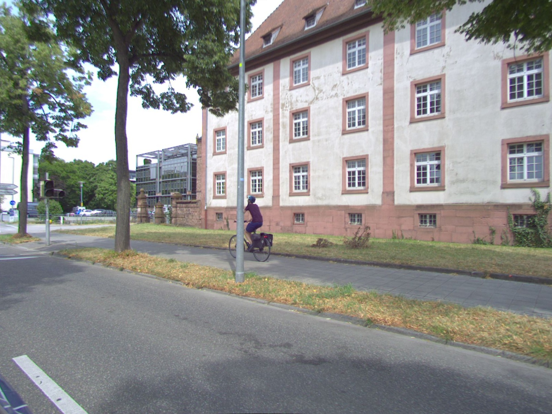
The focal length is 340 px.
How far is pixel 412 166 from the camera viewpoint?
56.2 feet

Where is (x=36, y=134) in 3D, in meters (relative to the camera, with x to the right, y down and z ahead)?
(-13.98, -4.10, 19.66)

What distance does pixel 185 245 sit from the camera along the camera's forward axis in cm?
1389

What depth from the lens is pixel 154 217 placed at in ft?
103

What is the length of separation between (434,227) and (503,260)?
26.6ft

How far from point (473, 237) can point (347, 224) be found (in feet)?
20.0

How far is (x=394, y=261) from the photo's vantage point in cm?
868

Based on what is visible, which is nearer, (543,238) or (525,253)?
(525,253)

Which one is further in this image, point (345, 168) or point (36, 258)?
point (345, 168)

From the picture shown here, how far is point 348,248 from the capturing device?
38.4 ft

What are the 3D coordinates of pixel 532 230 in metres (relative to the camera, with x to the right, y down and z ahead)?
(10.26, 0.92, 14.10)

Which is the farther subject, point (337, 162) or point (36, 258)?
point (337, 162)

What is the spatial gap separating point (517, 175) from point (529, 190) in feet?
3.08

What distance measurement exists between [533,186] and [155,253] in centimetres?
1484

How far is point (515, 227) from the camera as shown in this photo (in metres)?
14.5

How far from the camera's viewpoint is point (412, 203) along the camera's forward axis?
1707cm

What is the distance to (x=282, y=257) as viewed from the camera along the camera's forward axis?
10.3 metres

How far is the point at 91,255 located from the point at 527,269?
11.8 metres

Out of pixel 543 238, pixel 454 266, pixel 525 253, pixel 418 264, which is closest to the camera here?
pixel 454 266

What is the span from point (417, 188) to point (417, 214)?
1.21 metres

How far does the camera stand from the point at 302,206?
2122cm

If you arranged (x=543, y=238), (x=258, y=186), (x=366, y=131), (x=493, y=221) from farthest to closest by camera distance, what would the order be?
(x=258, y=186)
(x=366, y=131)
(x=493, y=221)
(x=543, y=238)

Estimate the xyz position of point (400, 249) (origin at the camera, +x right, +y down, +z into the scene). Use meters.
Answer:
(3.88, 1.30, 10.89)
